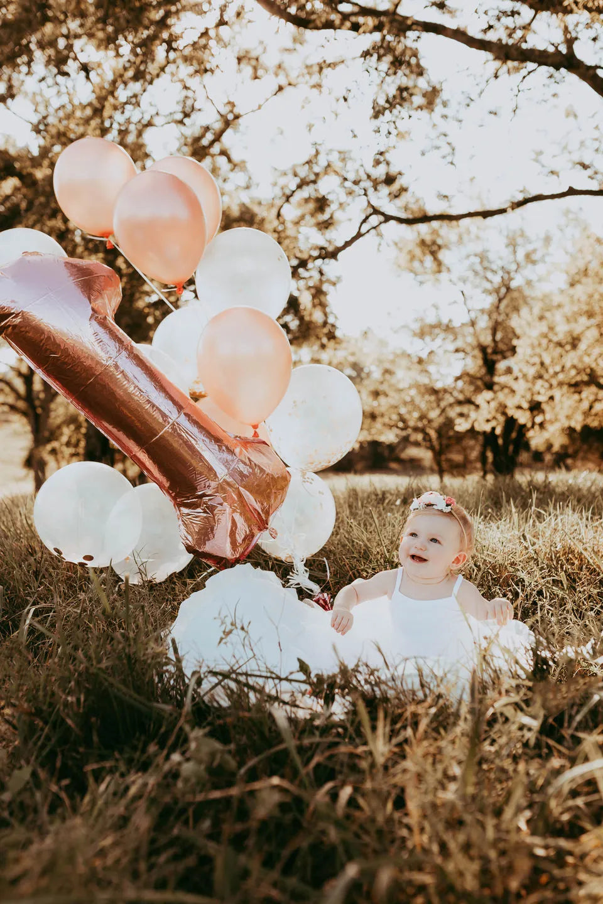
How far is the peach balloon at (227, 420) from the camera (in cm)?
286.3
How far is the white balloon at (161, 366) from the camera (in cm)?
302.1
